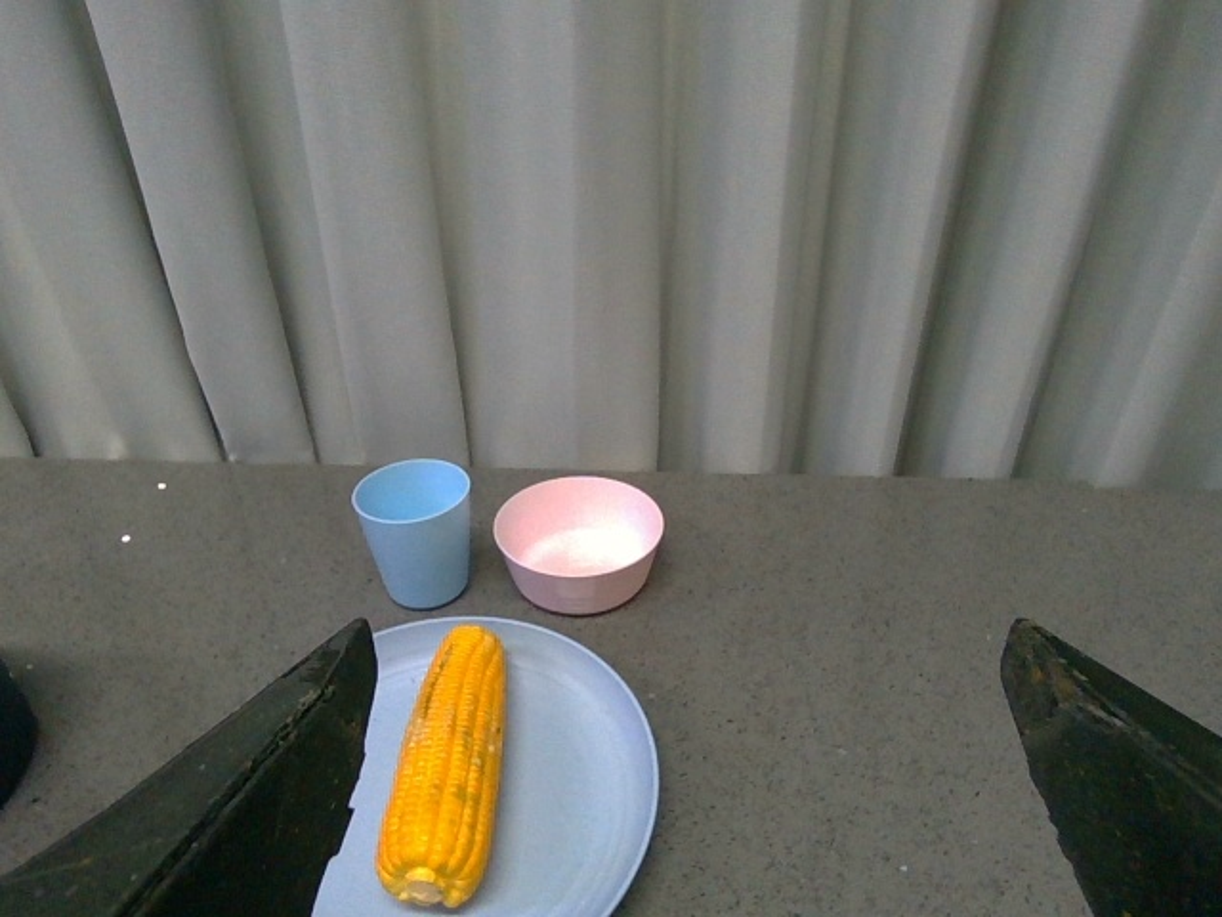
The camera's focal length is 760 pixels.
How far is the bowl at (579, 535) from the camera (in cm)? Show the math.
Physical size ≈ 11.3 cm
Edges: (499, 545), (657, 545)
Size in pixels = 657 − 499 = 158 px
Distance from the camera = focal length × physical size / size in pixels = 760 × 11.3 / 158 = 54.4 cm
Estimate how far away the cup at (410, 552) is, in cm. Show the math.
Physical size ≈ 10.2 cm
Edges: (410, 461), (410, 608)
Size in pixels = 608 − 461 = 147 px
Distance from the camera = focal length × physical size / size in pixels = 760 × 10.2 / 147 = 52.7 cm
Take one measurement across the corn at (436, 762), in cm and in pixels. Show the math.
Physical size ≈ 4.7 cm
Edges: (402, 754), (498, 778)
Size in pixels = √((498 − 402)² + (778 − 754)²) = 99 px
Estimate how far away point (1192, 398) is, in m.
0.625
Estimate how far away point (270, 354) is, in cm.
64.4
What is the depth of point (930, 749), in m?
0.419
